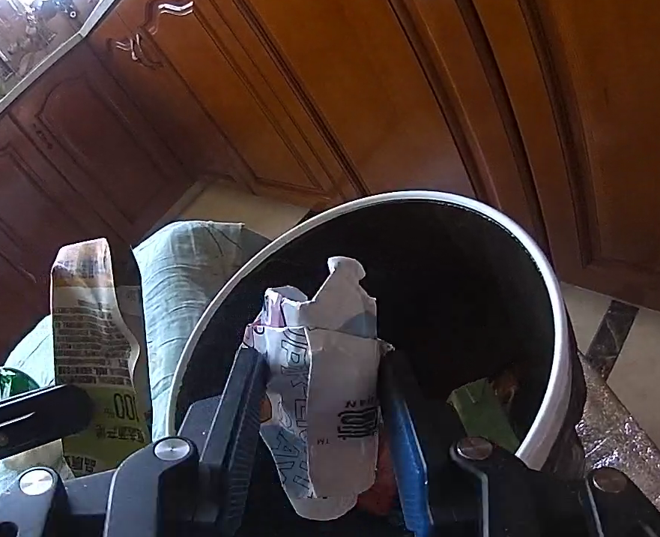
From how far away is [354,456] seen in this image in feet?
0.382

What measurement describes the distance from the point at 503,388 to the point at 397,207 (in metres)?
0.149

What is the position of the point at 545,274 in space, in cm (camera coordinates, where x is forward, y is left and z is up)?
(17.5, -8.8, -0.3)

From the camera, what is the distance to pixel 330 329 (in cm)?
11.0

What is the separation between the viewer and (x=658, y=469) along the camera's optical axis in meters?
0.307

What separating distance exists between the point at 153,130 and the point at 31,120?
0.450m

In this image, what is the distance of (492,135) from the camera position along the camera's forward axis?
530mm

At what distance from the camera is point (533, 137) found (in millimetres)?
493

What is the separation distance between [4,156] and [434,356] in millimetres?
1517

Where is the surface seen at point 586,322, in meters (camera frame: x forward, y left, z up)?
(0.638, -0.401, -0.088)

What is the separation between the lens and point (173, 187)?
1.631m

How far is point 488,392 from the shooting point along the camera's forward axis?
29.1 centimetres

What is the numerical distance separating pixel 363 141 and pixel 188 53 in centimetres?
46.5

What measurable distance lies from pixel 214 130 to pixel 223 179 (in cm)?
28.4

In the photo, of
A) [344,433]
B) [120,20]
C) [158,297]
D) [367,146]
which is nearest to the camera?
[344,433]

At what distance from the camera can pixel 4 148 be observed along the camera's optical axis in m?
1.205

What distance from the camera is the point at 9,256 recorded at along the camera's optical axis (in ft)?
4.288

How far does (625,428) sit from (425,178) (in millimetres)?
488

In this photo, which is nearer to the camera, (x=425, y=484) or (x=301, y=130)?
(x=425, y=484)

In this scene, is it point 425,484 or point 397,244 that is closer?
point 425,484

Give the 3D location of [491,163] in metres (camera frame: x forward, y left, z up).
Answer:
(0.575, -0.214, 0.137)

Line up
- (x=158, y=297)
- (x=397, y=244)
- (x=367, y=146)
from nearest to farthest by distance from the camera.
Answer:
(x=397, y=244)
(x=158, y=297)
(x=367, y=146)

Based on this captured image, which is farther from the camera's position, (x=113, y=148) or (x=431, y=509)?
(x=113, y=148)
